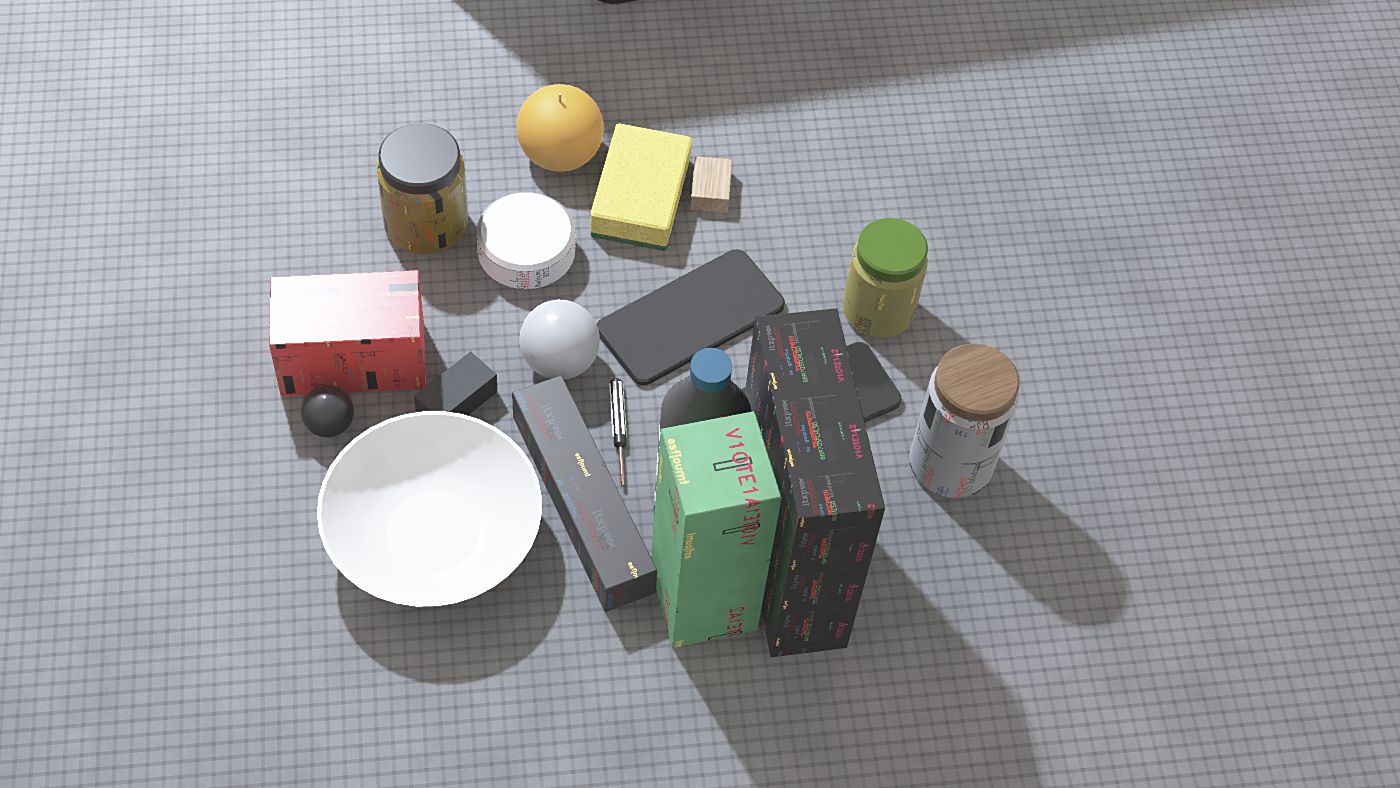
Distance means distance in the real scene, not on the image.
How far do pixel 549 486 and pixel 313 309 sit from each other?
238 millimetres

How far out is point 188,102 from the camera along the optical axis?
1.822 metres

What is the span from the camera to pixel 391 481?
5.287 ft

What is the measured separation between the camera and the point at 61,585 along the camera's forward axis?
1.558 metres

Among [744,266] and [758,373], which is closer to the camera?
[758,373]

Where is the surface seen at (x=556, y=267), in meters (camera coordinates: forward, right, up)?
(1.716, -0.123, 0.108)

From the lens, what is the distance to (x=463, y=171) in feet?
5.568

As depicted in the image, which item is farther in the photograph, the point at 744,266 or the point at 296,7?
the point at 296,7

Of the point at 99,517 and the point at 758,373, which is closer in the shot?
the point at 758,373

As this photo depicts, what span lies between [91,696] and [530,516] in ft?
1.172

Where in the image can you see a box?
[584, 494]

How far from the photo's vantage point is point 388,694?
1524 millimetres

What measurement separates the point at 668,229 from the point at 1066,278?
355mm

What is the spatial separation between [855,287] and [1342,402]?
1.418ft

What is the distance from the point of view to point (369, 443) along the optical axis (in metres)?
1.596

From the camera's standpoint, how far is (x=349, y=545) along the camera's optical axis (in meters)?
1.567

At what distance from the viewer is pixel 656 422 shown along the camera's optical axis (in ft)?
5.470

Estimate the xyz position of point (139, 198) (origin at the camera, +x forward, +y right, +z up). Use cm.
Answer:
(176.1, -49.3, 17.2)
